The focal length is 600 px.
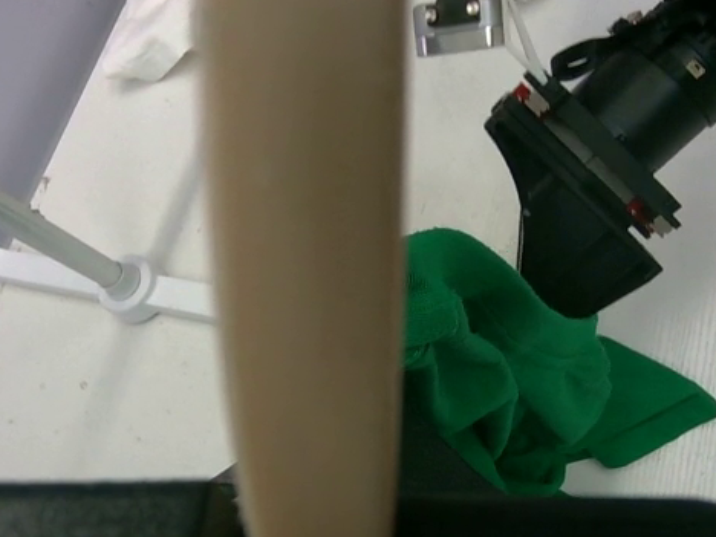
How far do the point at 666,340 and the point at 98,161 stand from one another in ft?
1.88

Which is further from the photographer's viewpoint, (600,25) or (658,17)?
(600,25)

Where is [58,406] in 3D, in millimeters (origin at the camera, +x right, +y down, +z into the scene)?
(-277, 128, 560)

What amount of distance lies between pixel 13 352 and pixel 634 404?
56.7cm

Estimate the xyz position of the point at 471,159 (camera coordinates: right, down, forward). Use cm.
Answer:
(9.9, -9.4, 52.0)

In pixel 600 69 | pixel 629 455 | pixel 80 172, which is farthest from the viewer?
pixel 80 172

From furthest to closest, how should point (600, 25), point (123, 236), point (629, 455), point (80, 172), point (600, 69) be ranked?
point (80, 172)
point (123, 236)
point (600, 25)
point (629, 455)
point (600, 69)

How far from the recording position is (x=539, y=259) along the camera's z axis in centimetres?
27.4

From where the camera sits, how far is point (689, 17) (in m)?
0.24

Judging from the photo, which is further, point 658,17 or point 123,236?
point 123,236

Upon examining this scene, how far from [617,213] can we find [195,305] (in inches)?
14.89

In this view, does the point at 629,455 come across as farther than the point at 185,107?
No

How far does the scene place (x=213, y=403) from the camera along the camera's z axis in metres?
0.51

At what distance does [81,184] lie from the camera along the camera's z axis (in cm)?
64.9

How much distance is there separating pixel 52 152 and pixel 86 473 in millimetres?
360

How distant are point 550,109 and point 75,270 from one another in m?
0.40

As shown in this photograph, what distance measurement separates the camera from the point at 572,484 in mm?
405

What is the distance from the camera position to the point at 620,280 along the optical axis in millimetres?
262

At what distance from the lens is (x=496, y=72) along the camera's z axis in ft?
1.78

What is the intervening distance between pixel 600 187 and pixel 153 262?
44.7cm

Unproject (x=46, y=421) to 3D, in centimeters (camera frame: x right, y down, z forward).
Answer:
(-28.8, 14.2, 55.8)

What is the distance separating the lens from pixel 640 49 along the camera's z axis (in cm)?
25.5

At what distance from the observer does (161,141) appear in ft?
2.08
